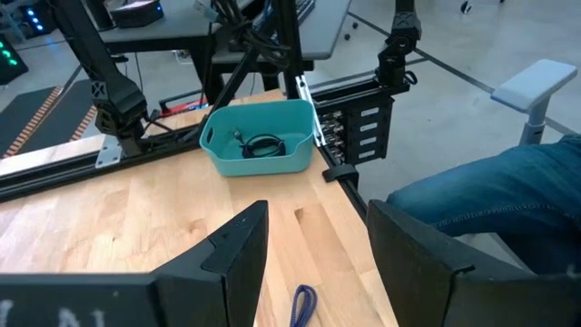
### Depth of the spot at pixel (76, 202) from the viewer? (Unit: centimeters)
55.4 centimeters

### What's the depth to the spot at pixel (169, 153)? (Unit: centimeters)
62.6 centimeters

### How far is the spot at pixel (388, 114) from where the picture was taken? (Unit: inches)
28.4 inches

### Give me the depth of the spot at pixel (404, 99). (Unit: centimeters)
221.8 centimeters

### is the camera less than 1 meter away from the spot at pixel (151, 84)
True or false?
false

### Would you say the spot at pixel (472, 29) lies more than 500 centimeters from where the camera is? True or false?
false

